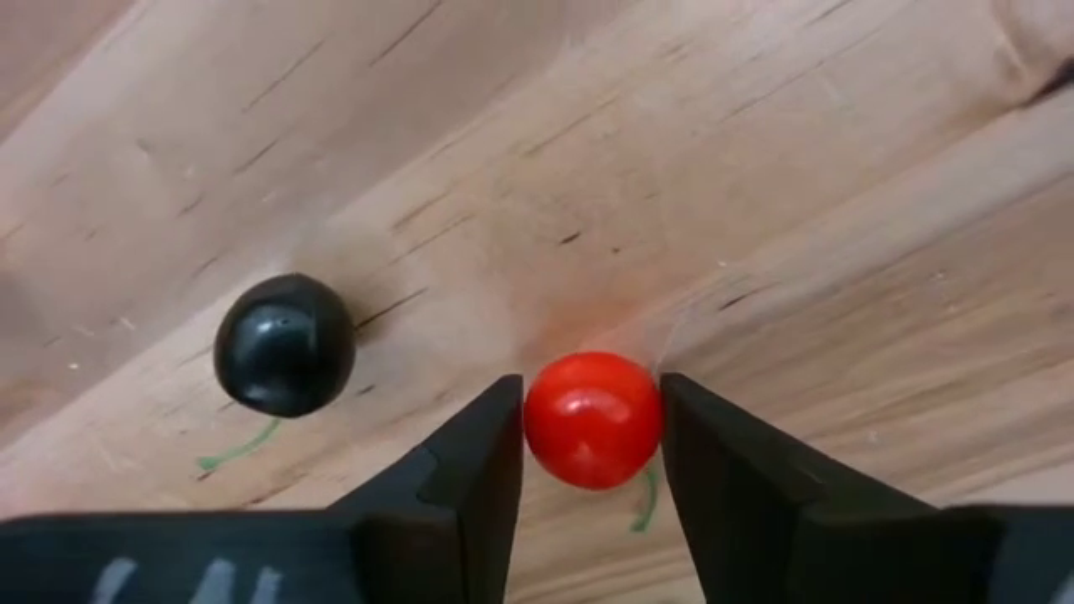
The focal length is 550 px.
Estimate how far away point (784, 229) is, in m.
0.094
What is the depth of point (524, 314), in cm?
10.6
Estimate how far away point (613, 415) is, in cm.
9.4
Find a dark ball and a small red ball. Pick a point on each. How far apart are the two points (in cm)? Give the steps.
Dark ball: at (287, 343), depth ≈ 9.3 cm
Small red ball: at (591, 418), depth ≈ 9.4 cm
Offset in the image plane ≈ 5.4 cm
Depth offset = 9.4 - 9.3 = 0.1 cm
Total distance = √(offset in the image plane² + depth offset²) = √(5.4² + 0.1²) = 5.4 cm
